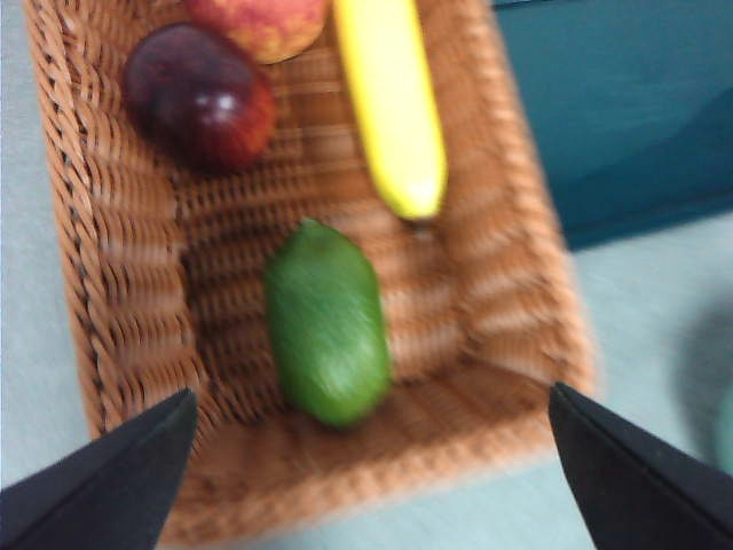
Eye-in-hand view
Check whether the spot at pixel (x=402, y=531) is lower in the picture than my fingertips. yes
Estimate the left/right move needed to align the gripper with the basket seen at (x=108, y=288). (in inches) left by 4 inches
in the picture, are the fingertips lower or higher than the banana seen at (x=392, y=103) lower
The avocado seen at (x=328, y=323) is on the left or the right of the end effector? left
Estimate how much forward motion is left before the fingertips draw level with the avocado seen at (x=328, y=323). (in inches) around 3 inches
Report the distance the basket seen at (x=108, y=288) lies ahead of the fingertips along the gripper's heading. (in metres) around 0.08 metres
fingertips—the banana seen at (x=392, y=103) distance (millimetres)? around 167 millimetres
